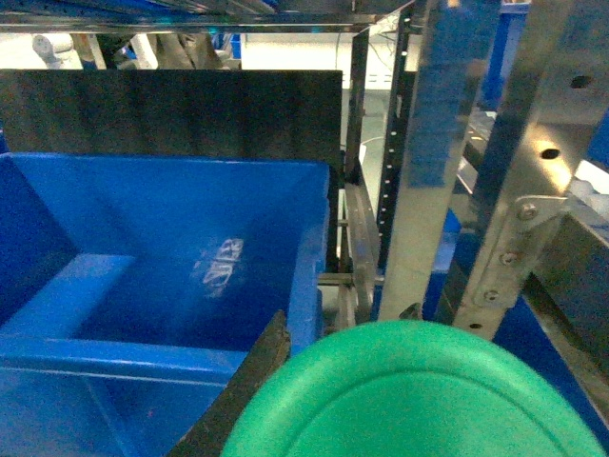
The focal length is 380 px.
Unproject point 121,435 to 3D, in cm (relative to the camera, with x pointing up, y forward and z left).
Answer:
(-15.5, 29.3, 14.6)

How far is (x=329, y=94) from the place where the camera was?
47.1cm

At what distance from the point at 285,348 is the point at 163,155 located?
493mm

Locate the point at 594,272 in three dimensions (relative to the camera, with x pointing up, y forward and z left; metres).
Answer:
(-0.026, 0.265, -0.200)

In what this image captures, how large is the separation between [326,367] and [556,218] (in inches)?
11.67

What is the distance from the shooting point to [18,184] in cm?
54.3

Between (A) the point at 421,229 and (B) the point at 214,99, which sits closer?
(A) the point at 421,229

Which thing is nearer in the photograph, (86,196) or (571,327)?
(571,327)

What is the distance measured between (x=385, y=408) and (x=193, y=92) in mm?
496

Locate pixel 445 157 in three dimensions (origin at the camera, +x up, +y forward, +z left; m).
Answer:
(0.049, 0.235, -0.084)

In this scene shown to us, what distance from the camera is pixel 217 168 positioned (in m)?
0.510

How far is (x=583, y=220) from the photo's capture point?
278 mm

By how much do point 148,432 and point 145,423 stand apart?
0.014m

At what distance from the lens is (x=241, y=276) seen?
559 millimetres

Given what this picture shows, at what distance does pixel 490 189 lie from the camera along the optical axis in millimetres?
300

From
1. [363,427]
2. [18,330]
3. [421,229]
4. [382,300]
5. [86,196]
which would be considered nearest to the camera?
[363,427]

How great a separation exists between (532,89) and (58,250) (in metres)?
0.670

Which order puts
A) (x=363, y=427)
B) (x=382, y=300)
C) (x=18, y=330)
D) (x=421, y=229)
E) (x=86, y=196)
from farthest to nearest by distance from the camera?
(x=86, y=196) → (x=18, y=330) → (x=382, y=300) → (x=421, y=229) → (x=363, y=427)

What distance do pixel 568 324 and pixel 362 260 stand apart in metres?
0.369

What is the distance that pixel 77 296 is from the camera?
528 mm

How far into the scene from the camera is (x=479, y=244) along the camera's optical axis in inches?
12.69

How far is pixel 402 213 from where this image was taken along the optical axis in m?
0.262

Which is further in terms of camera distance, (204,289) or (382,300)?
(204,289)
